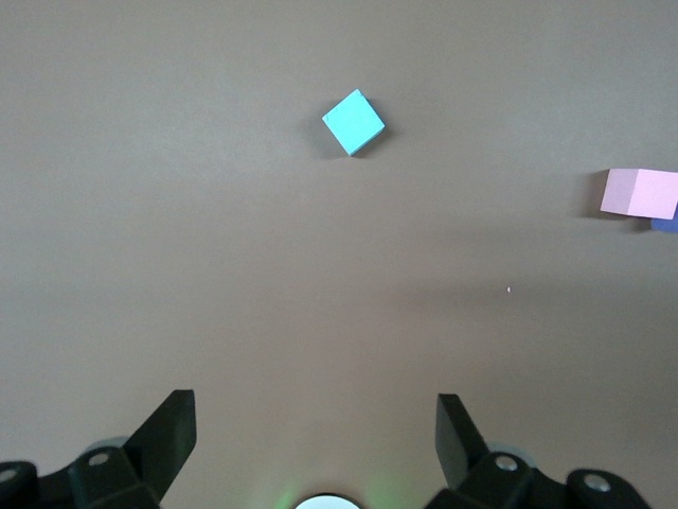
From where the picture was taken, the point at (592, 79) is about five hundred fifty-two millimetres away.
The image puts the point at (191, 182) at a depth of five hundred ninety-eight millimetres.
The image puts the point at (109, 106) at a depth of five hundred seventy-nine millimetres.
